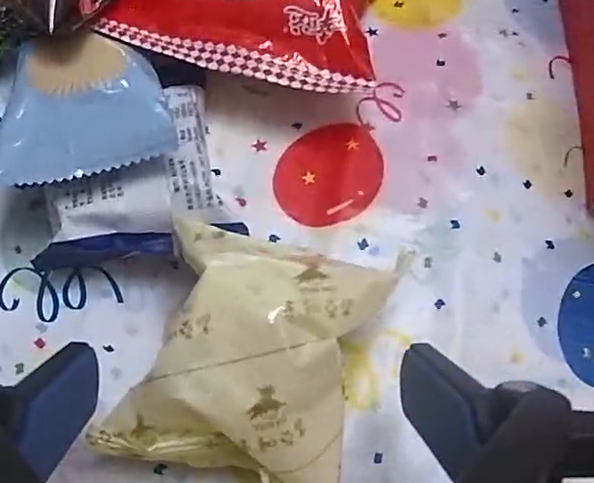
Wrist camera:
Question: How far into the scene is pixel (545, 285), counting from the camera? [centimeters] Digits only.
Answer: 21.1

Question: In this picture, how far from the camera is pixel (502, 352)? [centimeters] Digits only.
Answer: 19.9

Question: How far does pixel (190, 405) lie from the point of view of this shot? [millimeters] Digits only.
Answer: 150

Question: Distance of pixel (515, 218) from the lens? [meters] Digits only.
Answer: 0.223

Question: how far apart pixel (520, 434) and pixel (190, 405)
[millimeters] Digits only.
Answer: 87

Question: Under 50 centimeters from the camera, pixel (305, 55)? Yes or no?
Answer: Yes.

